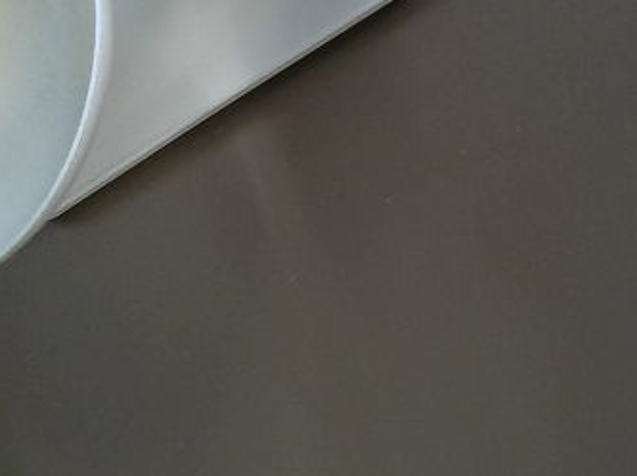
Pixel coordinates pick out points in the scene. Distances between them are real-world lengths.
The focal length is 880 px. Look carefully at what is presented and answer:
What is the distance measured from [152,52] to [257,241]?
11.8cm

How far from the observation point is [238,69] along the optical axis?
448 mm

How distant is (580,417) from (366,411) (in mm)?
102

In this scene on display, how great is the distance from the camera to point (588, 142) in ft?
1.189

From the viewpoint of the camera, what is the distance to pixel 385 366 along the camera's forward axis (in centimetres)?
41.0

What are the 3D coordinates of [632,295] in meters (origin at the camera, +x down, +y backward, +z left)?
(0.023, -0.353, -0.128)

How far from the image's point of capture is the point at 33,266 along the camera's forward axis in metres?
0.524

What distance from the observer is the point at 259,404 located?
44.5 centimetres

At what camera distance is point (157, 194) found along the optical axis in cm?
47.8

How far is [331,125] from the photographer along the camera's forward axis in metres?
0.425

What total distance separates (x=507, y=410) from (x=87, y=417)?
245 millimetres

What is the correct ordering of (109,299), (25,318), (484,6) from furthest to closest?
1. (25,318)
2. (109,299)
3. (484,6)

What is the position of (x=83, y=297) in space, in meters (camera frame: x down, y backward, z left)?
(0.033, -0.504, 0.130)

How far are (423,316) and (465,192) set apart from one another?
60 mm

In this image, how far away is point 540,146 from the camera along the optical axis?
37.3 centimetres

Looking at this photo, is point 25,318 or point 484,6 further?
point 25,318

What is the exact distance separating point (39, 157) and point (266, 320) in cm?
15.4

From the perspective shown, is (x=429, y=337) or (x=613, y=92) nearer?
(x=613, y=92)

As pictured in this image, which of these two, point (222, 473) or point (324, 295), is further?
point (222, 473)

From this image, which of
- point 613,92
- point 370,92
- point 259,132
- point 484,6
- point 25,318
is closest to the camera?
point 613,92

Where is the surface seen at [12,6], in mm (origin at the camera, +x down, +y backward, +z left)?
(-83, -333, 110)

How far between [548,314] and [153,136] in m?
0.228

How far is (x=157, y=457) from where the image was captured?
1.567ft
